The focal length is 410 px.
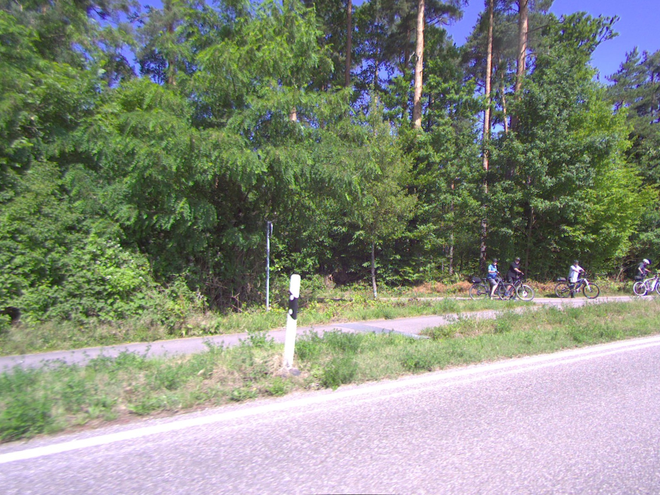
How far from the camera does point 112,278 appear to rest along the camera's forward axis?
27.5ft

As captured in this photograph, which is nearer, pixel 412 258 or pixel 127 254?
pixel 127 254

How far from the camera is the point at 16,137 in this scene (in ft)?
33.5

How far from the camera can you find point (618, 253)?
22.3 meters

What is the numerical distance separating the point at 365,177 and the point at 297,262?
8.67 metres

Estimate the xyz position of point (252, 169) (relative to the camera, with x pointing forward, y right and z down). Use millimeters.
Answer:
(8424, -1566, -1531)

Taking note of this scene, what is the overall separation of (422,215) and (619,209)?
434 inches

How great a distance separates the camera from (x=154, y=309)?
8.89 metres

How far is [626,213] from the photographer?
2227 centimetres

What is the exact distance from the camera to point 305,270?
841 inches

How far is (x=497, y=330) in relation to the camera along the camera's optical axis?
709 centimetres

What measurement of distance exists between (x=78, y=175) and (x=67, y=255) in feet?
7.42

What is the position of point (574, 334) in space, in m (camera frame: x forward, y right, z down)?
(6.46, 4.06, 1.38)

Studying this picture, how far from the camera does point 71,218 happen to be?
9.37 meters

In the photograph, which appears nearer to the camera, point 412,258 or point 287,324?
point 287,324

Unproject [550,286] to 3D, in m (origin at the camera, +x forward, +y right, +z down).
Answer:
(19.65, 11.09, 1.85)

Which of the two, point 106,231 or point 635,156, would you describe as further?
point 635,156

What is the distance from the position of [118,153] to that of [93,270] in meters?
2.90

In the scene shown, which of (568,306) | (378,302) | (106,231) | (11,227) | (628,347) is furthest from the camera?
(378,302)

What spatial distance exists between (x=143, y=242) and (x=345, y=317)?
519 cm

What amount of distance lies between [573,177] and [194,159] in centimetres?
1635

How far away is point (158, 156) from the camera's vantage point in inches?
326

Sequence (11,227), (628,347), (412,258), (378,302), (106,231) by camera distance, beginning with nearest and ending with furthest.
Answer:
(628,347), (11,227), (106,231), (378,302), (412,258)
